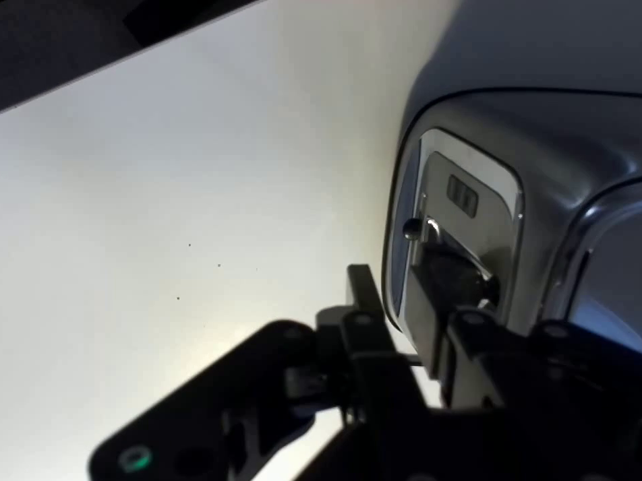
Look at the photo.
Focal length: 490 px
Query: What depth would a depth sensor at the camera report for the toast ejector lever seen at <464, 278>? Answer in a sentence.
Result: The distance between the lens and the toast ejector lever seen at <464, 278> is 22.1 cm.
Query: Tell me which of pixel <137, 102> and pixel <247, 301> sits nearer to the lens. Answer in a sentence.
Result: Depth-wise, of pixel <137, 102> and pixel <247, 301>, the nearer is pixel <137, 102>.
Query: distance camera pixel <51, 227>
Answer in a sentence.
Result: By my estimate, pixel <51, 227> is 34.7 cm from the camera.
